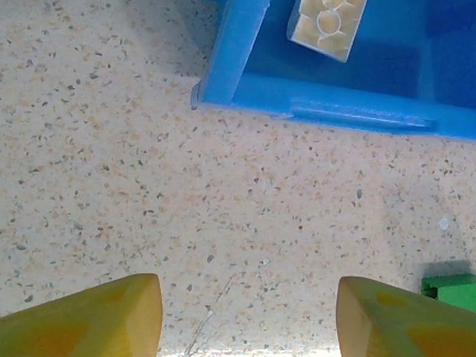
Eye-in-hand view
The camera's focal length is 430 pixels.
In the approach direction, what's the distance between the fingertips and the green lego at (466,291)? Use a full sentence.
Along the tool axis, the green lego at (466,291) sits beyond the tool tip by 123 mm.
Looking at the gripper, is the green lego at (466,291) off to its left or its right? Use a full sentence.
Relative to the gripper, the green lego at (466,291) is on the right.
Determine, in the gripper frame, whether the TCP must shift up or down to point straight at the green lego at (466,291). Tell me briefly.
The gripper should go down.
